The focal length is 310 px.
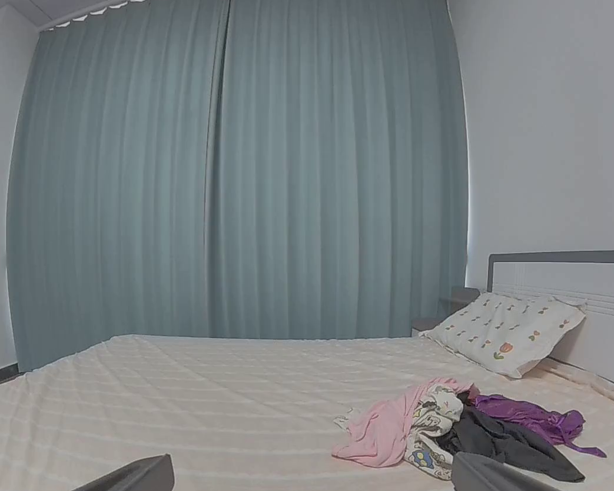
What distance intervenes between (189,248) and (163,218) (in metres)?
0.259

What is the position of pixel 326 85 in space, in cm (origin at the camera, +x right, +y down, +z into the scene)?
(12.1, -104.0, 192.4)

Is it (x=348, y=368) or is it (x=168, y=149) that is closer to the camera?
(x=348, y=368)

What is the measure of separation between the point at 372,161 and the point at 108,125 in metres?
1.788

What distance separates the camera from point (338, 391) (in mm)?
809

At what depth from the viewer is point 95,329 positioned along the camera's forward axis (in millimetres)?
1799

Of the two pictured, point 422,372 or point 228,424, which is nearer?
point 228,424

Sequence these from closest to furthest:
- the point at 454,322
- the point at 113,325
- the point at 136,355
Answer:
the point at 136,355
the point at 454,322
the point at 113,325

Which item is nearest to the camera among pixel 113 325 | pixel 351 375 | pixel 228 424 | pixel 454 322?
pixel 228 424

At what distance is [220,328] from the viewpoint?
1.796 meters

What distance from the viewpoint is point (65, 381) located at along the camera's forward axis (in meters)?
0.769

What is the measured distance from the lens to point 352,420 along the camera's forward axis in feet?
1.955

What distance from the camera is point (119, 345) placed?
4.045ft

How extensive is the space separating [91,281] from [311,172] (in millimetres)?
1618

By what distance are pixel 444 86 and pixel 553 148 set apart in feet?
3.425

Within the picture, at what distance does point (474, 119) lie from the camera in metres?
1.776

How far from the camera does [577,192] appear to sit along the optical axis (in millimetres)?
964

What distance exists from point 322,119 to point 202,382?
165.7 cm

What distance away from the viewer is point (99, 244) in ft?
6.019

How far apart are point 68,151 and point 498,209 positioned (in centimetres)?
279.2

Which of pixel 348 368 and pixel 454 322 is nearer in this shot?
pixel 348 368

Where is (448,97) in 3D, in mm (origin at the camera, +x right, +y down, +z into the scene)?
(935, -1030, 1912)

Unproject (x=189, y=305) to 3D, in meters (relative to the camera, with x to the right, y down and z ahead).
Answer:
(-0.733, 0.355, 1.799)
